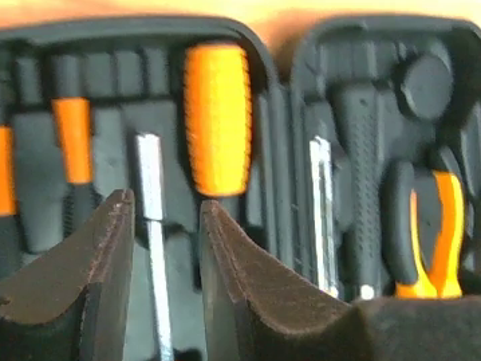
Looking at the black tool case @ column 422, row 69, you'd find the gripper off to the left in this shot.
Moving the orange ribbed handle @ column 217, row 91 over to the black tool case @ column 422, row 69 requires a horizontal shift in the frame to the right.
